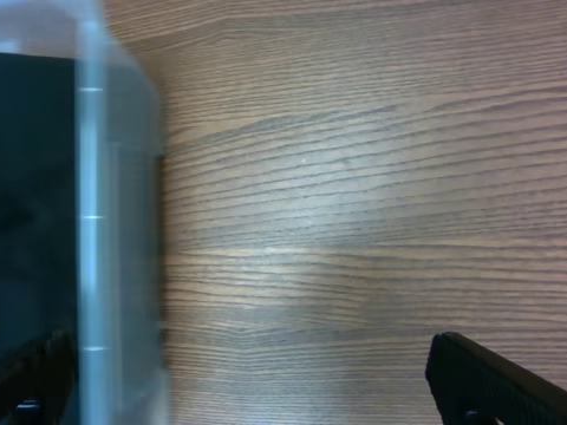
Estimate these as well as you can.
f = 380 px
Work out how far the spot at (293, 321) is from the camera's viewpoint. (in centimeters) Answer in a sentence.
It's about 34.8 cm away.

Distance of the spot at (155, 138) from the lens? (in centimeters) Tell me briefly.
Around 35.8 cm.

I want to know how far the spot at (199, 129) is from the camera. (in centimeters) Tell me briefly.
36.4 cm.

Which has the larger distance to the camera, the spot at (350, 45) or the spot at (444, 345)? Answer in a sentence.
The spot at (350, 45) is further.

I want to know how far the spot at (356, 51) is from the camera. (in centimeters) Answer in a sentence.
It's about 34.9 cm away.

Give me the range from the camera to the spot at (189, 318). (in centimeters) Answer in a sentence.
It's roughly 35.9 cm from the lens.

